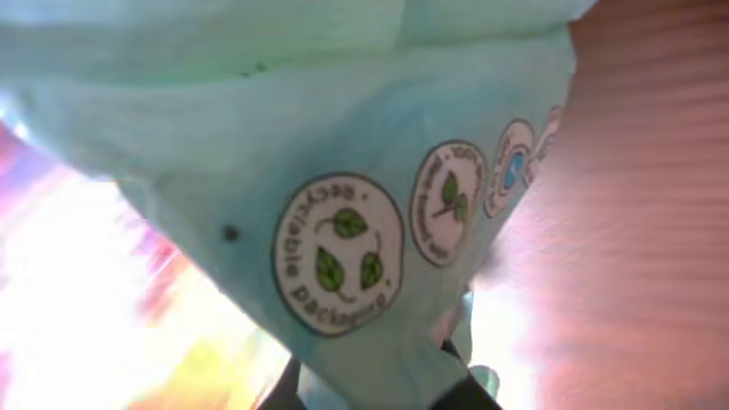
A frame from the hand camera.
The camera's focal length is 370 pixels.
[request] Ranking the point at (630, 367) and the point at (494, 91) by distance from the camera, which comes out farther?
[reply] the point at (630, 367)
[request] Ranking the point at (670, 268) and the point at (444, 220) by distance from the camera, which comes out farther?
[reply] the point at (670, 268)
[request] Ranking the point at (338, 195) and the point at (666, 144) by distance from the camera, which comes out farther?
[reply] the point at (666, 144)
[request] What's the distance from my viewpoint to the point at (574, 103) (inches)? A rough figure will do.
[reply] 4 inches
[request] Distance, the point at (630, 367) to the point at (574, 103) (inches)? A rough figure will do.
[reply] 4 inches
